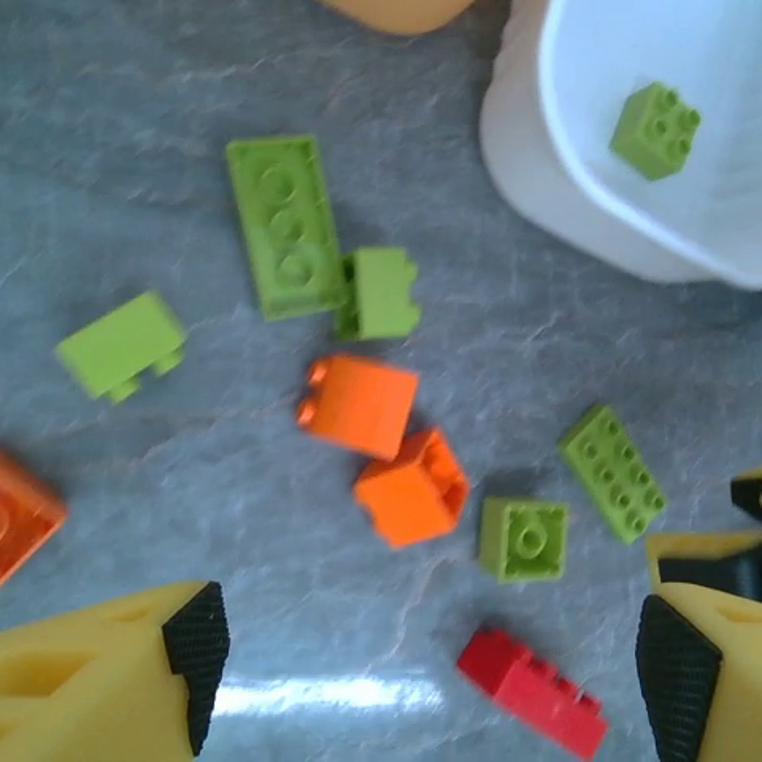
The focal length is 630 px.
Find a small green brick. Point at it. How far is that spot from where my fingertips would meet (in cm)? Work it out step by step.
Where the fingertips would meet: pixel (432, 613), depth ≈ 9.4 cm
Small green brick: pixel (118, 342), depth ≈ 18.8 cm
Forward = object depth - fingertip depth = 18.8 - 9.4 = 9.4 cm
Right of the fingertips ≈ -9.4 cm
Down from the fingertips ≈ -4.7 cm
Straight-line distance = √(forward² + right² + down²) = √(9.4² + (-9.4)² + (-4.7)²) = 14.1 cm
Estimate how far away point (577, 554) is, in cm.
30.2
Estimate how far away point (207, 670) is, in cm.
8.7
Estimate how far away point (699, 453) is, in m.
0.336
